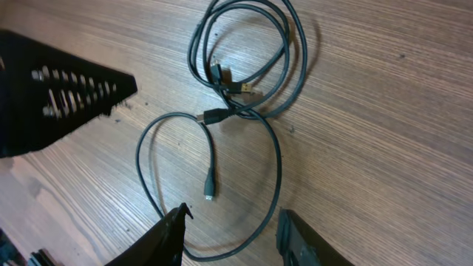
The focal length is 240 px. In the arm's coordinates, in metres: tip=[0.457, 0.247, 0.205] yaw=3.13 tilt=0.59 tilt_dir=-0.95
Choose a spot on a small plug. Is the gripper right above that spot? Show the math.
Small plug: pixel (209, 187)
Spot straight below the gripper: (299, 167)
Gap right in the picture ≈ -0.123 m
Gap up in the picture ≈ -0.033 m
Picture right, in the arm's axes = (cos(yaw), sin(yaw)) = (cos(3.13), sin(3.13)) = (-1.000, 0.012)
Picture up, in the arm's axes = (-sin(yaw), cos(yaw)) = (-0.012, -1.000)
Move = gap right · picture right + gap up · picture up = -0.123 · (-1.000, 0.012) + (-0.033) · (-0.012, -1.000) = (0.123, 0.032) m
Target = tip + move = (0.457, 0.247) + (0.123, 0.032) = (0.580, 0.279) m
Length of the move = √(0.123² + 0.032²) = 0.127 m
Lined up (within 0.02 m)? 0.127 ≥ 0.02, so no
